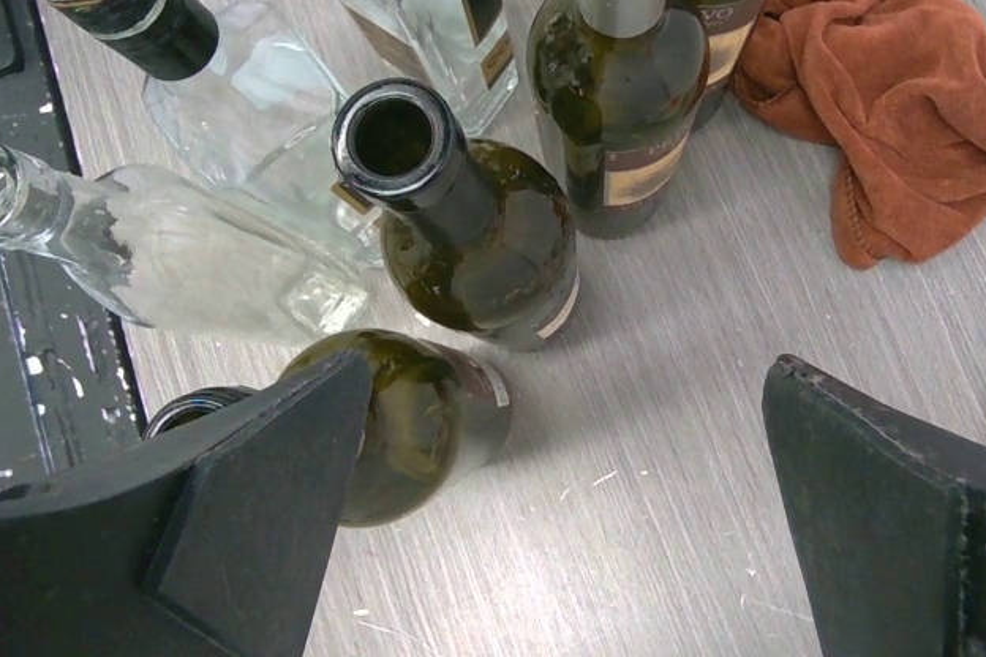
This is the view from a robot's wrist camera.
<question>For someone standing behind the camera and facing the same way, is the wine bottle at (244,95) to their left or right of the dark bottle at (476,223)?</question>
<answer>Left.</answer>
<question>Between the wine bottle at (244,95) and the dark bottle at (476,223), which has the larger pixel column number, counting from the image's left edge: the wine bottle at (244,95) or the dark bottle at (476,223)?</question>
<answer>The dark bottle.</answer>
